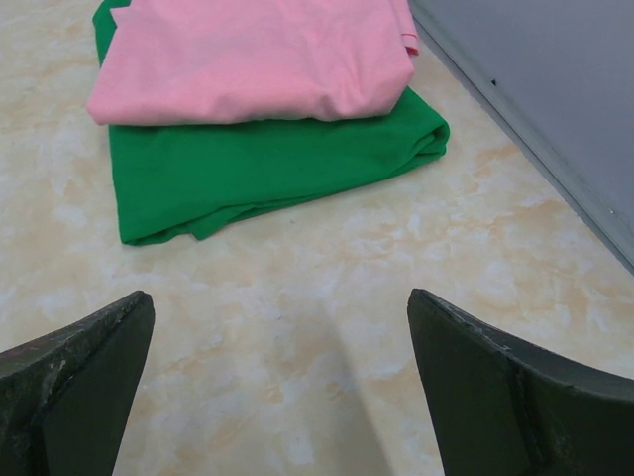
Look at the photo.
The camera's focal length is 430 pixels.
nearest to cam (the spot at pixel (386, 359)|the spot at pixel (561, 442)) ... The spot at pixel (561, 442)
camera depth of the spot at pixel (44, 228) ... 25 cm
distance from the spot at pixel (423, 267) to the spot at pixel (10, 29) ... 40 cm
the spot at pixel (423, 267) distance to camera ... 25 cm
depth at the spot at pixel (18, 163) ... 27 cm
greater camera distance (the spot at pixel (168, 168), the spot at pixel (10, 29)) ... The spot at pixel (10, 29)
